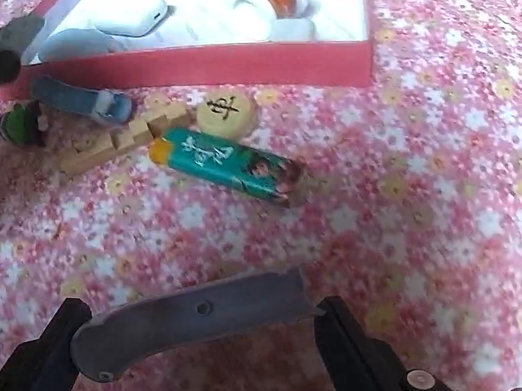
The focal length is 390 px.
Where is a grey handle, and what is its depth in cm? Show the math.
Position in the image: (192, 320)
Edge pixels: (180, 290), (197, 343)
Size in the image = √((197 - 180)² + (343 - 290)²) = 56 px
True size ≈ 1.6 cm
Depth = focal length · true size / size in the image = 390 · 1.6 / 56 = 11.1 cm
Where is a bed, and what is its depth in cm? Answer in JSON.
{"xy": [426, 131], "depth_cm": 17.4}
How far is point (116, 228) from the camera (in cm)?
19.1
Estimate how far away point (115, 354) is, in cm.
9.9
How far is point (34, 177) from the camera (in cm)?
22.6
